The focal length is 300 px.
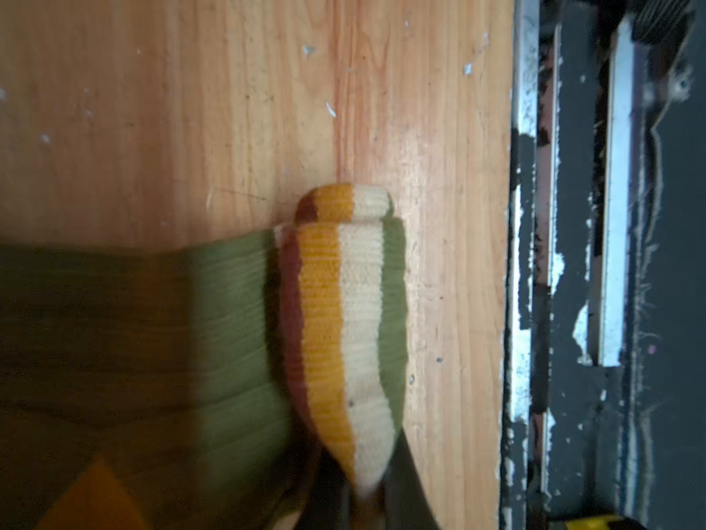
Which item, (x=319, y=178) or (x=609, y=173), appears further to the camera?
(x=609, y=173)

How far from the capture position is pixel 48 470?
0.09 m

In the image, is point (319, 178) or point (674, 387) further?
point (674, 387)

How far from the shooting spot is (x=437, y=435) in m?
0.12

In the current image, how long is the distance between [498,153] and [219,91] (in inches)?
3.95

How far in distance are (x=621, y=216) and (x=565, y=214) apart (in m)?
0.03

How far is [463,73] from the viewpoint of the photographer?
10.7 centimetres

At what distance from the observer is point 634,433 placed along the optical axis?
13.6 centimetres

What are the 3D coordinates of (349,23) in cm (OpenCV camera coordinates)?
(-0.1, -7.6, 9.8)

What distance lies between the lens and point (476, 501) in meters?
0.12

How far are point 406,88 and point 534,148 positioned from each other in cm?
6.0

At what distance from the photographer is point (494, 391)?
4.70 inches

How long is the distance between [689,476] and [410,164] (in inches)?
7.82

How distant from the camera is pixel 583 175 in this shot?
124 millimetres

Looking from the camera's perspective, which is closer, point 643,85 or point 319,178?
point 319,178

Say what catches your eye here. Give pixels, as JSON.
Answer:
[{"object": "olive sock", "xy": [230, 320]}]

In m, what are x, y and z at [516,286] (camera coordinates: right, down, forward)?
(0.068, 0.008, 0.122)

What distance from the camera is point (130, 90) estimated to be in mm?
89
